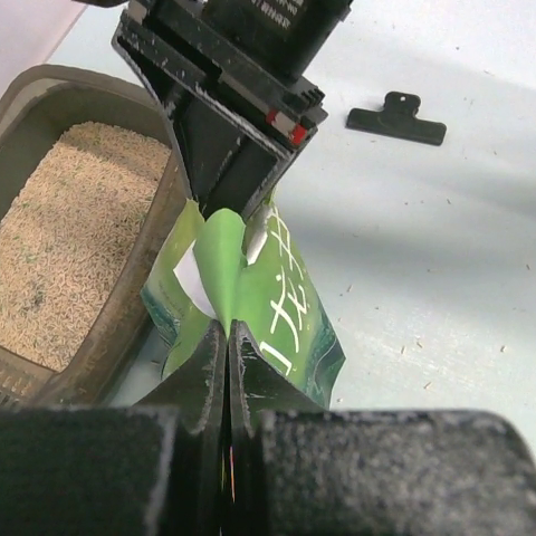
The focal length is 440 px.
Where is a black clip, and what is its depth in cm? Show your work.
Position in the image: (398, 117)
Endpoints: (394, 136), (402, 93)
Apparent size = sqrt((402 - 394)**2 + (136 - 93)**2) = 44 px
True size ~ 4.7 cm
Depth = focal length * true size / apparent size = 440 * 4.7 / 44 = 47.0 cm
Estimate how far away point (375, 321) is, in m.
0.410
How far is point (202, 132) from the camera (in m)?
0.220
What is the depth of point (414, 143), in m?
0.461
